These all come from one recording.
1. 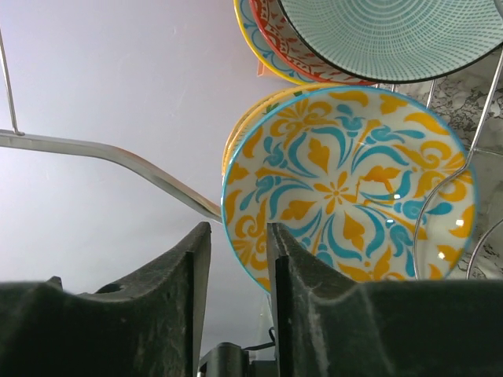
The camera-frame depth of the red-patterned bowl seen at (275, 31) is 17 centimetres.
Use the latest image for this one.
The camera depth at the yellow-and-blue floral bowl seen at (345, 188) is 19 centimetres.
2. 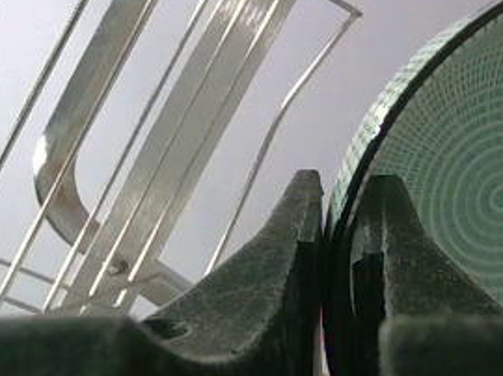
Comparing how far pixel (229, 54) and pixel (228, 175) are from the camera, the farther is pixel (228, 175).
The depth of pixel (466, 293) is 9 centimetres.
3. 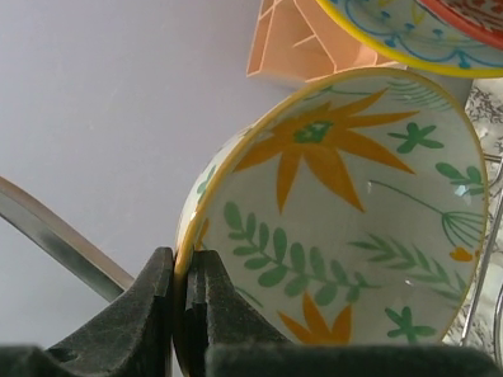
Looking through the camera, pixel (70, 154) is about 57 centimetres away.
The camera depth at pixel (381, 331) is 19 centimetres.
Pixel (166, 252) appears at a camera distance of 14 centimetres.
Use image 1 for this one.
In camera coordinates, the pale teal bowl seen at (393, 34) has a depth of 16 centimetres.
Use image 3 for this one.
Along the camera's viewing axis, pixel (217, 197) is 16 centimetres out.
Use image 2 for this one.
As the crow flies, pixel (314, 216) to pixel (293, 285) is 3 centimetres.
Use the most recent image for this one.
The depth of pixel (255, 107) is 60 centimetres.
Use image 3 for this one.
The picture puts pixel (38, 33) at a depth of 55 centimetres.
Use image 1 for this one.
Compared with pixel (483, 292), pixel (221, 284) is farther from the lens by 73 centimetres.
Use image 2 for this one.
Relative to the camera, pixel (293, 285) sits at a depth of 9 centimetres.
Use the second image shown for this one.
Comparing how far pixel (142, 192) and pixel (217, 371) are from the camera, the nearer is pixel (217, 371).
